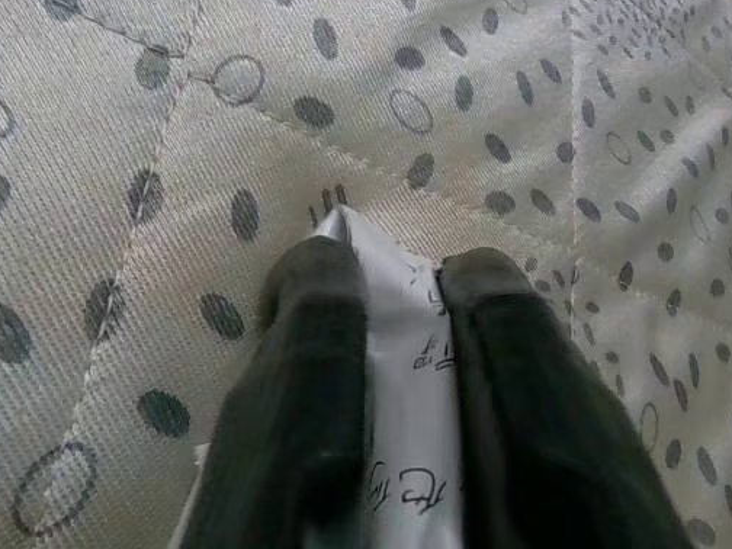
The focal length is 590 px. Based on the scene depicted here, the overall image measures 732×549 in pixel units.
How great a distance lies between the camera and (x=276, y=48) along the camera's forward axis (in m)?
0.104

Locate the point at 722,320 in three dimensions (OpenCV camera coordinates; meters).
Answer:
(0.105, 0.013, 0.175)

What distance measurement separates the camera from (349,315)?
83 millimetres

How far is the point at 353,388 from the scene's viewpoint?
7.1 cm

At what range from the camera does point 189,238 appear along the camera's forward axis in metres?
0.088

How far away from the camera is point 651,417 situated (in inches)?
5.64

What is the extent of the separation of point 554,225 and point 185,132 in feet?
0.287

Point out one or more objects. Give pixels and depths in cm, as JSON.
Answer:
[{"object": "thin silvery wrapper", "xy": [400, 378], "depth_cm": 8.6}]

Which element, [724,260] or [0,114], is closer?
[0,114]

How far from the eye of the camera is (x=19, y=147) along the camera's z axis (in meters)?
0.078

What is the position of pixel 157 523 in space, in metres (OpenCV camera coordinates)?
(-0.027, 0.032, 0.077)

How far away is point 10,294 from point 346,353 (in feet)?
0.142

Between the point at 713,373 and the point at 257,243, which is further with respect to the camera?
the point at 713,373

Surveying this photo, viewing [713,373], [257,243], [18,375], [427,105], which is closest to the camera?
[18,375]

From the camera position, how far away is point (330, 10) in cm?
11.3

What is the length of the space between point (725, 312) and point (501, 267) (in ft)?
0.373

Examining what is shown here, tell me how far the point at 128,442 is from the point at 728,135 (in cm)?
21.8

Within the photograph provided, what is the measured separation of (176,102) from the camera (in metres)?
0.091
